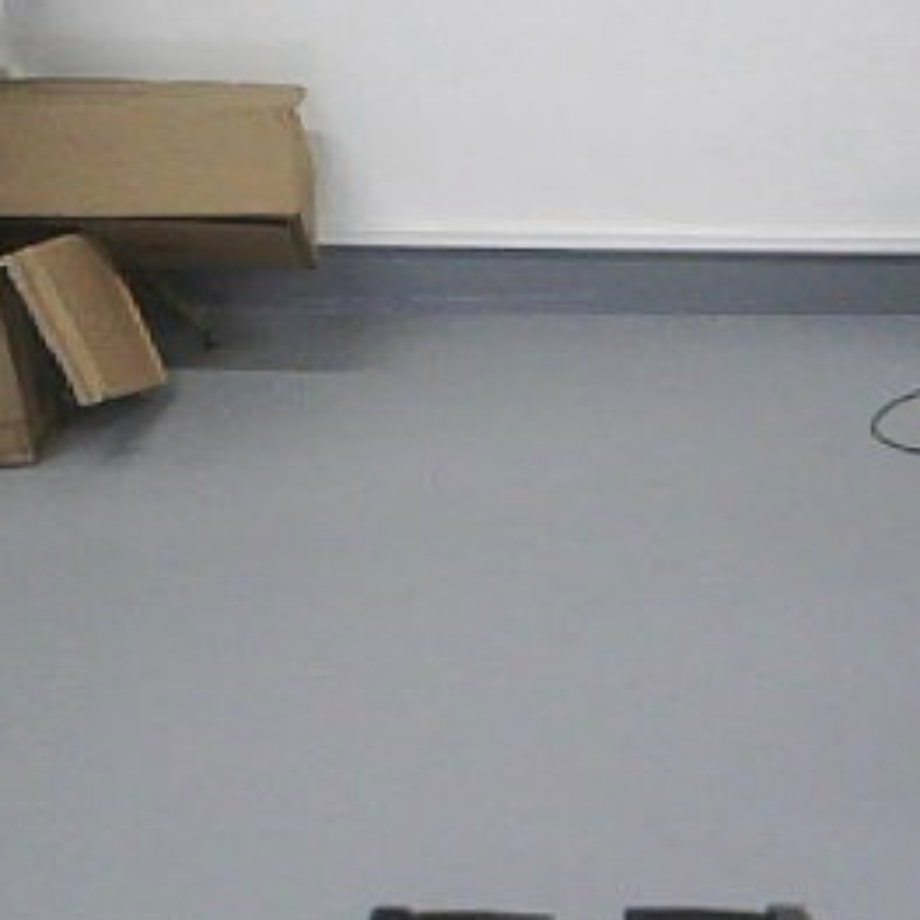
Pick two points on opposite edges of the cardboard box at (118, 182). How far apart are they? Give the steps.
Real span ≈ 24.7 cm
Edge pixels: (118, 82), (118, 257)
Apparent span = 257 - 82 = 175 px
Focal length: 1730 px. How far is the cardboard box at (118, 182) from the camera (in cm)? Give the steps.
Distance = focal length * real span / apparent span = 1730 * 24.7 / 175 = 244.2 cm
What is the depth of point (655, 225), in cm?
269.1
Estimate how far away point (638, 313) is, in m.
2.767
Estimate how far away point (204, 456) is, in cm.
228.8
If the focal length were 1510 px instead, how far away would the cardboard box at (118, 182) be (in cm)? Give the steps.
Distance = focal length * real span / apparent span = 1510 * 24.7 / 175 = 213.1 cm
